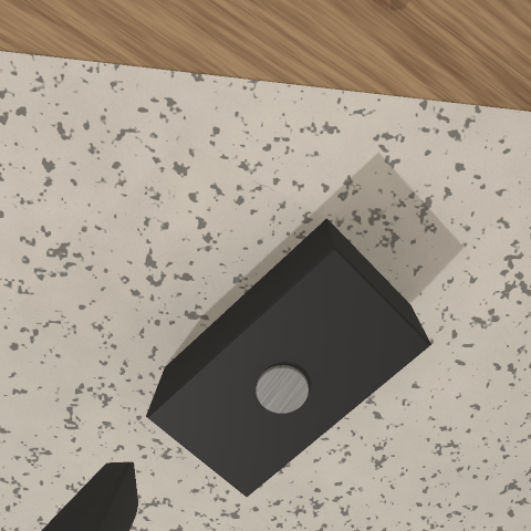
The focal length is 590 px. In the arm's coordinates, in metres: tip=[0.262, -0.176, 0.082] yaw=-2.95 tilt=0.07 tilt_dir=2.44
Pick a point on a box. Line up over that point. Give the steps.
Box: at (302, 330)
Spot straight below the gripper: (317, 289)
Error right in the picture ≈ -0.006 m
Error up in the picture ≈ -0.014 m
Picture right, in the arm's axes = (cos(yaw), sin(yaw)) = (cos(-2.95), sin(-2.95)) = (-0.982, -0.190)
Picture up, in the arm's axes = (-sin(yaw), cos(yaw)) = (0.190, -0.982)
Move = error right × picture right + error up × picture up = -0.006 × (-0.982, -0.190) + (-0.014) × (0.190, -0.982) = (0.003, 0.015) m
Target = tip + move = (0.262, -0.176) + (0.003, 0.015) = (0.265, -0.161) m
Length of the move = √(0.003² + 0.015²) = 0.015 m
Lined up already (within 0.02 m)? 0.015 < 0.02, so yes
